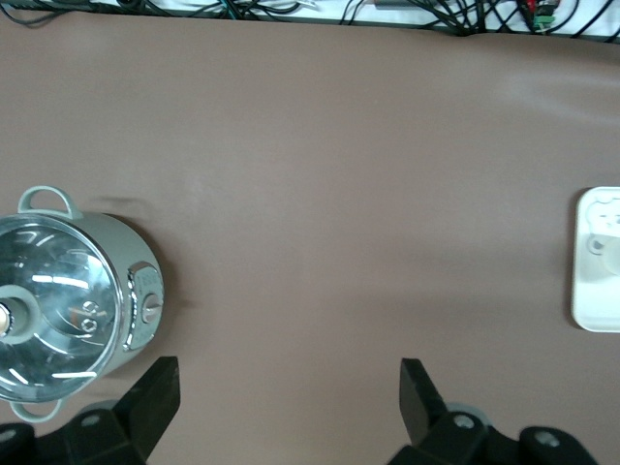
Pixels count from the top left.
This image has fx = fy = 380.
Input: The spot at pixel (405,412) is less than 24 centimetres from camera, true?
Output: Yes.
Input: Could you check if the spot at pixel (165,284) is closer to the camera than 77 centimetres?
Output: Yes.
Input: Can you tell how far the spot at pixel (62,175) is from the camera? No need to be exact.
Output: 60 centimetres.
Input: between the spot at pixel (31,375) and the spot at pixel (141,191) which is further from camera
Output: The spot at pixel (141,191).
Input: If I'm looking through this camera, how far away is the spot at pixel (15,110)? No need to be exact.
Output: 60 centimetres.
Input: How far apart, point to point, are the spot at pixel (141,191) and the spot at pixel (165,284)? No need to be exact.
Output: 15 centimetres.
